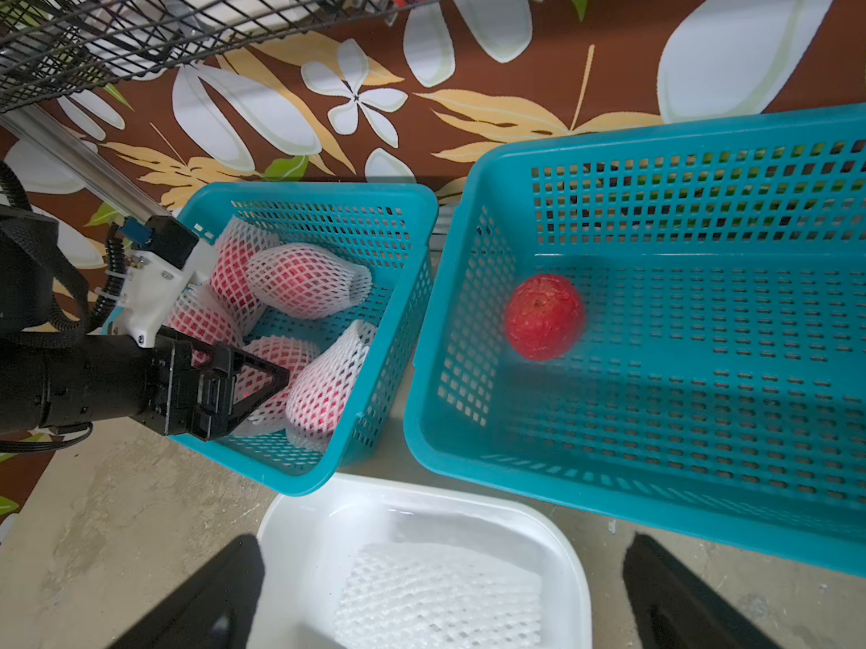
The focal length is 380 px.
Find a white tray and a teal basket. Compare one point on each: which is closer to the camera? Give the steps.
White tray: at (315, 531), depth ≈ 34.3 cm
Teal basket: at (762, 403), depth ≈ 28.2 cm
Comparison: 28.2 < 34.3
Closer: teal basket
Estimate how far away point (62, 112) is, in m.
0.498
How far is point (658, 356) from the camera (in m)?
0.319
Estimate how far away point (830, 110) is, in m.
0.249
